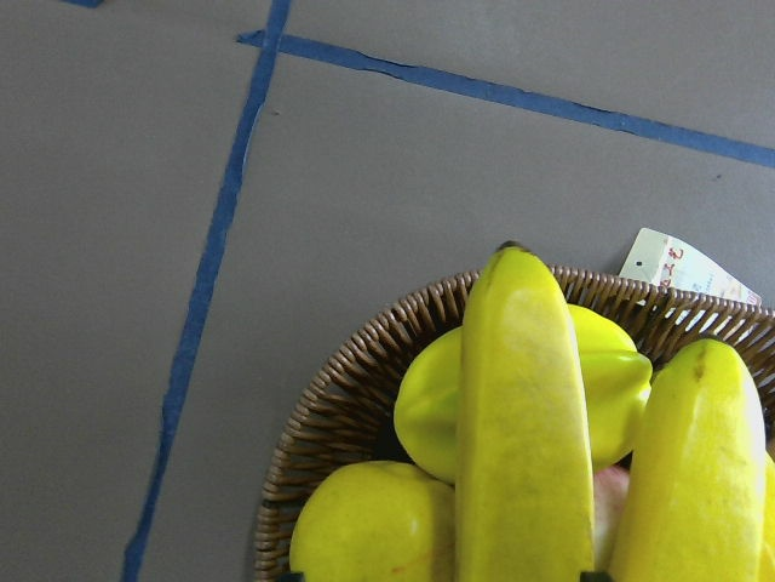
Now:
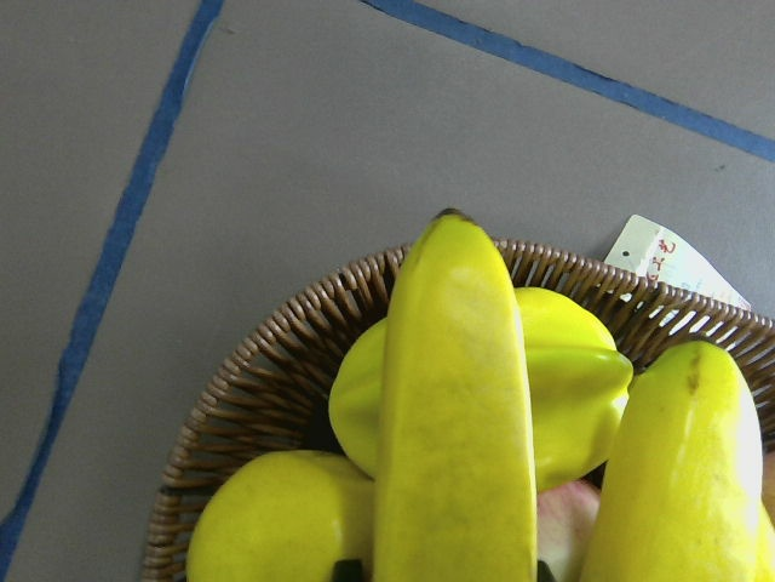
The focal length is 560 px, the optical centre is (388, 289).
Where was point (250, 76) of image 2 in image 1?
[296, 149]
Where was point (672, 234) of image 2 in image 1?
[680, 242]
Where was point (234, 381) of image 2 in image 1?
[313, 407]
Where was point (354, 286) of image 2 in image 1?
[404, 318]
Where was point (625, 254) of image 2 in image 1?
[638, 263]
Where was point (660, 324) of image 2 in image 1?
[676, 323]
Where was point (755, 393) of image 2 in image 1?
[769, 377]
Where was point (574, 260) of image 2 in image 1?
[591, 276]
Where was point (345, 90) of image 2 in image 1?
[377, 150]
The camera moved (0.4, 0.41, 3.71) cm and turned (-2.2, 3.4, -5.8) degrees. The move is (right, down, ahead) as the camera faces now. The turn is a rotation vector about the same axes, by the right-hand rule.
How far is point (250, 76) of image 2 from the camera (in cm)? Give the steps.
Same point in image 1: (296, 149)
Lens distortion: small
Corrected for the turn = (296, 149) rotated by (2.2, -3.4, 5.8) degrees = (276, 114)
Shift in y = 114 − 76 = 38 px
Pixels from centre = 114 − 289 = -175 px
Depth = (focal length × move down − pixels from centre × move ahead) / shift = (560 × 0.41 − (-175) × 3.71) / 38 = (229.6 − (-649.25)) / 38 = 878.85 / 38 = 23.1 cm
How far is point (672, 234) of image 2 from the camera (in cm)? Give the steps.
Same point in image 1: (680, 242)
Lens distortion: small
Corrected for the turn = (680, 242) rotated by (2.2, -3.4, 5.8) degrees = (644, 249)
Shift in x = 644 − 672 = -28 px
Pixels from centre = 644 − 388 = 256 px
Depth = (focal length × move right − pixels from centre × move ahead) / shift = (560 × 0.4 − 256 × 3.71) / (-28) = (224 − 949.76) / (-28) = -725.76 / (-28) = 25.9 cm
